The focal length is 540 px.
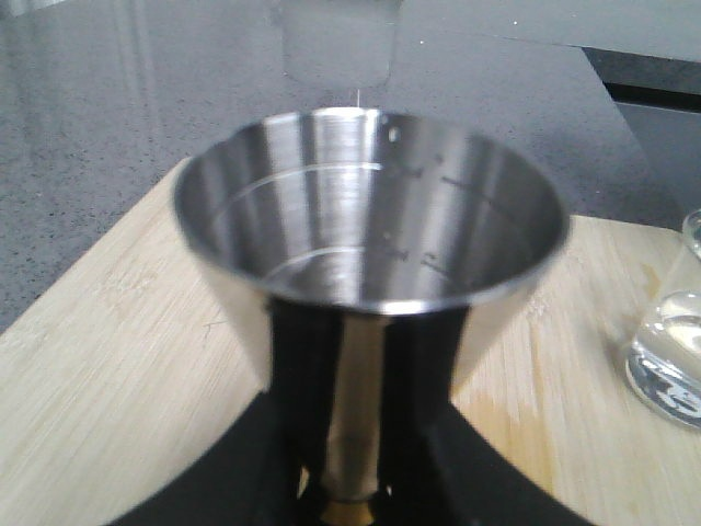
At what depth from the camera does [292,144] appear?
0.272 feet

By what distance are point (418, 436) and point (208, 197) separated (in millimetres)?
43

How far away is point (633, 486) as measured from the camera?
0.536 ft

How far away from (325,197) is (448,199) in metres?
0.020

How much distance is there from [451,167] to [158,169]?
0.290m

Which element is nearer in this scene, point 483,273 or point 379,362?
point 379,362

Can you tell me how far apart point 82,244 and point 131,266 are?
5.7 cm

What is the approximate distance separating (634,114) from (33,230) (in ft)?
2.334

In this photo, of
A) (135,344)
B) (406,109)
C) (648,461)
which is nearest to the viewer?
(648,461)

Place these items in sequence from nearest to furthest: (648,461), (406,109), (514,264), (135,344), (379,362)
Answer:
(379,362) → (514,264) → (648,461) → (135,344) → (406,109)

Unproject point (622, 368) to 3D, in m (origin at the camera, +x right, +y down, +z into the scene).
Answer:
(0.101, 0.048, 0.203)

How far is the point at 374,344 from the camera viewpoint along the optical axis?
5.1 centimetres

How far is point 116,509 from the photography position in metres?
0.146

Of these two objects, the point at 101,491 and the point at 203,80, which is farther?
the point at 203,80

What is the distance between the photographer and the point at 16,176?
31.7 centimetres

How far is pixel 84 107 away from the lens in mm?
405

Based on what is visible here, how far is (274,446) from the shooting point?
7.1cm

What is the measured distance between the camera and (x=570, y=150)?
1.352 ft

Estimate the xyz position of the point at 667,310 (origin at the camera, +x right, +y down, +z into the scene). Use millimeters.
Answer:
(120, 26, 206)

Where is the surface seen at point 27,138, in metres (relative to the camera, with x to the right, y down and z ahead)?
(-0.211, -0.067, 0.356)

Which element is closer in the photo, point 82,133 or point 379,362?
point 379,362

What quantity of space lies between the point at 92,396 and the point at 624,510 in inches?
6.49

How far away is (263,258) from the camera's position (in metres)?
0.087
